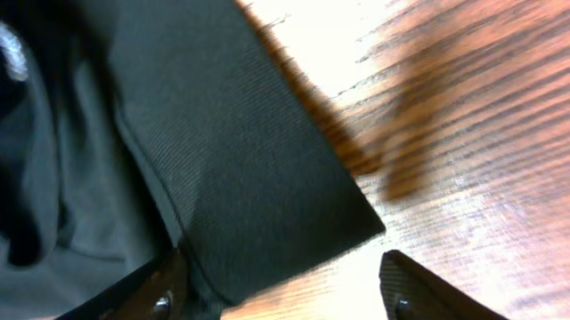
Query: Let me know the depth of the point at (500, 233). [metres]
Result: ~0.104m.
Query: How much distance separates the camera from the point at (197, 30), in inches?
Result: ~4.1in.
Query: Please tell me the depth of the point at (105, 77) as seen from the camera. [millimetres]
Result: ~120mm.
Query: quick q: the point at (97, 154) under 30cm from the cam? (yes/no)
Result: Yes.
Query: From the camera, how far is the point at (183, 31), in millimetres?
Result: ~105mm.
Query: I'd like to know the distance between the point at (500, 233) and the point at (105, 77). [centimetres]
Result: ~16.5cm.
